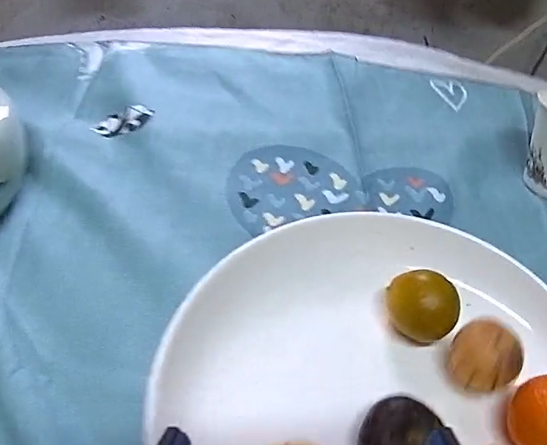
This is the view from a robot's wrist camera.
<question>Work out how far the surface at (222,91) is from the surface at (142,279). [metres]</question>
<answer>0.208 metres</answer>
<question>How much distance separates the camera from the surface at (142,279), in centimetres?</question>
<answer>26.7 centimetres</answer>
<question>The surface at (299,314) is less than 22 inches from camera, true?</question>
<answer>yes</answer>
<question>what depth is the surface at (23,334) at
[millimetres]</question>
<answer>230 millimetres</answer>
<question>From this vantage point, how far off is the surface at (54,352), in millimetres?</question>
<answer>227 millimetres</answer>
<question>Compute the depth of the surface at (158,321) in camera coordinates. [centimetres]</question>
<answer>25.0 centimetres</answer>
